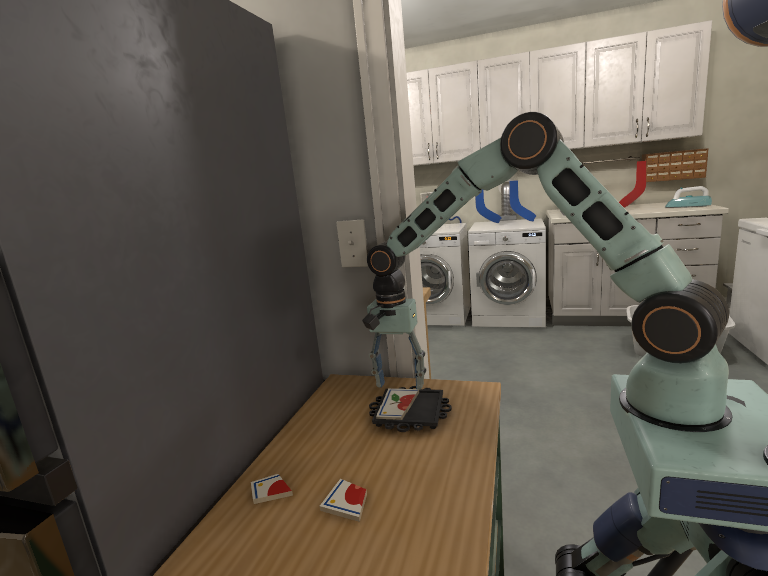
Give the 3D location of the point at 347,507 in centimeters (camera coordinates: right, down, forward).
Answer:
(-5.8, 34.6, 67.7)

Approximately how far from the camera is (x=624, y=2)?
3232 mm

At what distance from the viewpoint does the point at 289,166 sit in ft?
3.330

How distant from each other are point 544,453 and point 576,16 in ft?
11.064

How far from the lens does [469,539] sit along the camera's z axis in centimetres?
60.8

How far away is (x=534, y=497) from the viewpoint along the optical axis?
1795mm

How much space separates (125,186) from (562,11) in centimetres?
377.4

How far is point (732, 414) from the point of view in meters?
0.650

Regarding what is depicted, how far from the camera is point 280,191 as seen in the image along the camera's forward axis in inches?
38.38

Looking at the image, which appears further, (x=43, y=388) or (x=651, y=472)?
(x=651, y=472)

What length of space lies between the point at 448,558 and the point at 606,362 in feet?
8.903

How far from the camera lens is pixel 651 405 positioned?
2.133 feet

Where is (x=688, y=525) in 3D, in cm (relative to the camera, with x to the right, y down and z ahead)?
(50.2, 39.1, 70.7)

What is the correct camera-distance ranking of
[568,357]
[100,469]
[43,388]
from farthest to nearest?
[568,357] → [100,469] → [43,388]

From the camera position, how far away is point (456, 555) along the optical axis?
0.585 meters

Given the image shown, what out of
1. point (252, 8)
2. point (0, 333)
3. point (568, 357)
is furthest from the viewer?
point (568, 357)

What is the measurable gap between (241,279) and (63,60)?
42.3cm

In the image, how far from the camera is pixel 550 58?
3304mm

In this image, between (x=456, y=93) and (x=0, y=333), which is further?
(x=456, y=93)

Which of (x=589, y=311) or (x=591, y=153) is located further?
(x=591, y=153)

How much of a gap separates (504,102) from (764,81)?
6.234ft

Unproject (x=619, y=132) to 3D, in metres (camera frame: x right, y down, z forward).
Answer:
(1.813, -1.197, 3.304)

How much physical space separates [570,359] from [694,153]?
1.958 metres
